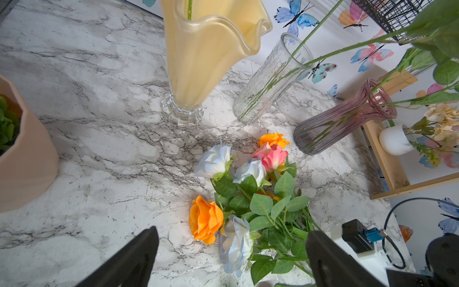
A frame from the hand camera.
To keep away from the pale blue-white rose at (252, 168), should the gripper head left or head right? left
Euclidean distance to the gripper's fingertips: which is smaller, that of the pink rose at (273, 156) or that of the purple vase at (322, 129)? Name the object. pink rose
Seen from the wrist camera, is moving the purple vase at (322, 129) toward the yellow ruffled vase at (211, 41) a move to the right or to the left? left
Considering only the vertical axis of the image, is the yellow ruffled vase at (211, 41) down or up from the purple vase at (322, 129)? up
